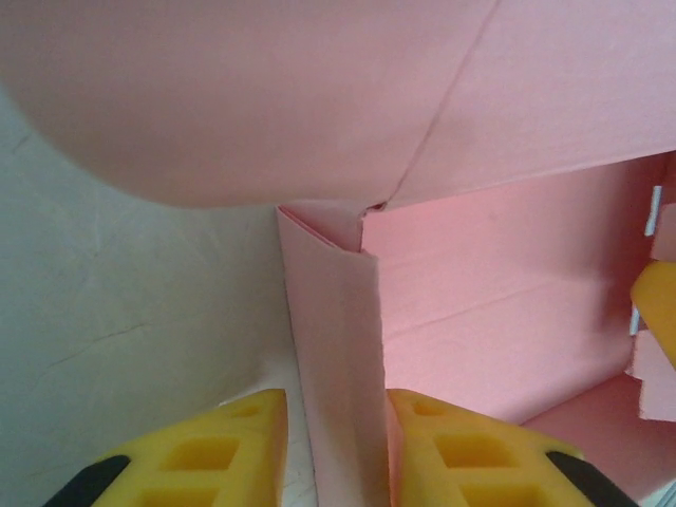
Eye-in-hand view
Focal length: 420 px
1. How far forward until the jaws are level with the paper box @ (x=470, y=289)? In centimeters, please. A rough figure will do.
4 centimeters
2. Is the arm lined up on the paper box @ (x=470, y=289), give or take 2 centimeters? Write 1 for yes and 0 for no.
0
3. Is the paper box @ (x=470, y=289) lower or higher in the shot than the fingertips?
higher
